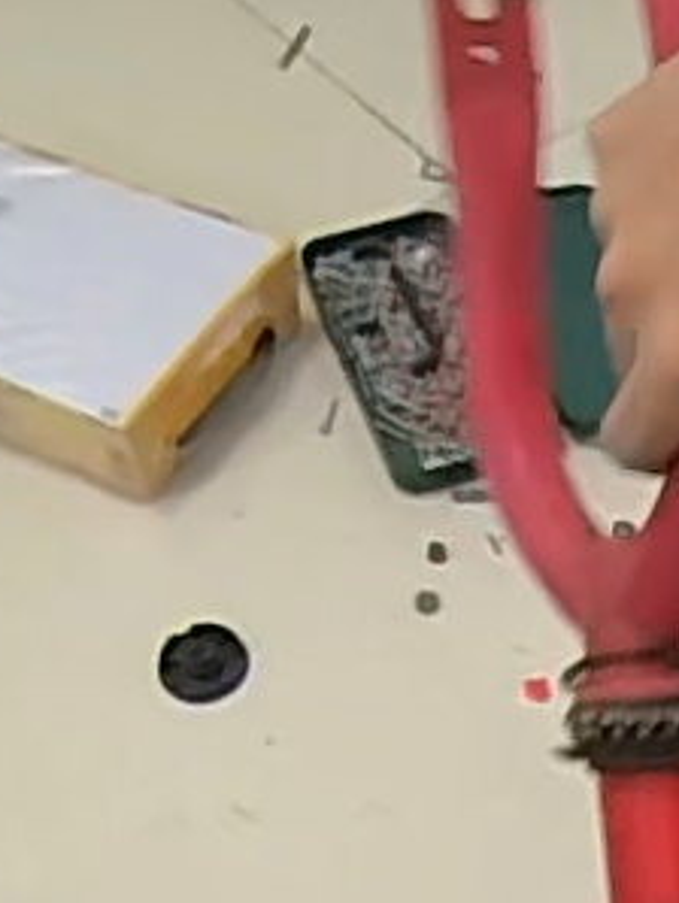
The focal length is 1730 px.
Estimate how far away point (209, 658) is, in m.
1.081
